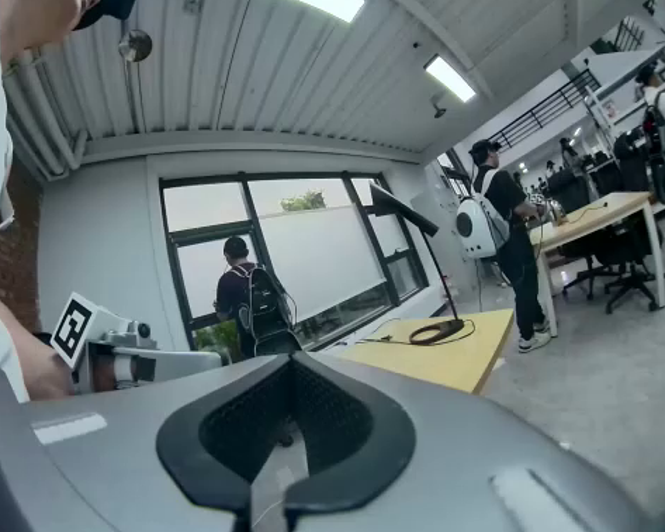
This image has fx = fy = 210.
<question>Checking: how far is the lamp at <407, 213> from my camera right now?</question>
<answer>0.81 meters</answer>
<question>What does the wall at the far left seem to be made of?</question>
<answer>It seems to be made of reddish-brown brick.</answer>
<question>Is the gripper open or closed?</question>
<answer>I can't tell for certain</answer>
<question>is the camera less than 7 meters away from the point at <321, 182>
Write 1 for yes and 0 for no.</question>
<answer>1</answer>
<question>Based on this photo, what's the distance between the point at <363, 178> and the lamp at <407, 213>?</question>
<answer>3.15 meters</answer>
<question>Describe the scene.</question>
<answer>This is a bright indoor workspace with large dark-framed windows, a ribbed white ceiling and light-topped tables. Several people wearing caps and backpacks stand around the room, and a grey gripper device with a black-rimmed opening fills the foreground. Black office chairs and a railing can be seen on the right.</answer>
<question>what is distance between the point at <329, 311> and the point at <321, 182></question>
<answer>1.85 meters</answer>
